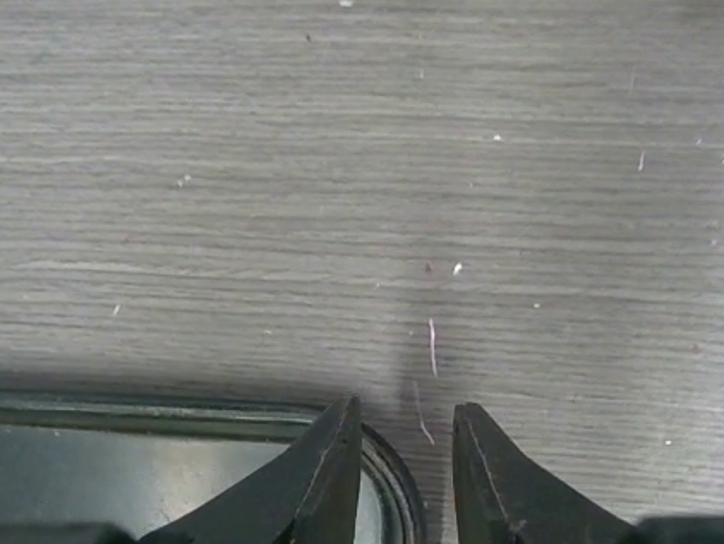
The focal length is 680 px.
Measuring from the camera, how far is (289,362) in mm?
215

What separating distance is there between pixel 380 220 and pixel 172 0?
10.1 cm

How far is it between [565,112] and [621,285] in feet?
0.18

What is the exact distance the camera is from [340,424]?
12.4 centimetres

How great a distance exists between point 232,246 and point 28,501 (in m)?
0.11

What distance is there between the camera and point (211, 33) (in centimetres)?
22.9

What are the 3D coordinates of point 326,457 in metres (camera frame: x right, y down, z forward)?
(-0.005, 0.029, 0.106)

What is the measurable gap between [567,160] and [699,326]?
0.06 metres

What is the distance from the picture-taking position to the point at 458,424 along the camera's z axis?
0.416 ft

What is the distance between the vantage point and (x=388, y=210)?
0.21 metres

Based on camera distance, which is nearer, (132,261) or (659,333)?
(659,333)

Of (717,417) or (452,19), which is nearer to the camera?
(717,417)

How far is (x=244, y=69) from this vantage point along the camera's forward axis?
0.741ft

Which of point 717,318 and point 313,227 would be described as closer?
point 717,318

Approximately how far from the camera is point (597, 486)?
191 mm

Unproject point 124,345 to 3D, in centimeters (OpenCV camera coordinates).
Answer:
(-7.8, 2.5, 22.7)

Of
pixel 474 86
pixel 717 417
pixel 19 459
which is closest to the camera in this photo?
pixel 717 417

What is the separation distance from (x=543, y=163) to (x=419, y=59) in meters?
0.05

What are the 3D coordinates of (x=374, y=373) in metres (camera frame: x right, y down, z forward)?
(0.004, 0.032, 0.208)

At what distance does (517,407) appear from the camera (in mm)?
198

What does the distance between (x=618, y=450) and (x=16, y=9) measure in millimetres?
245

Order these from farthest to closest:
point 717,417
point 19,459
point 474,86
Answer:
point 19,459 → point 474,86 → point 717,417

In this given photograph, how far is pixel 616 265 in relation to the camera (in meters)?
0.20
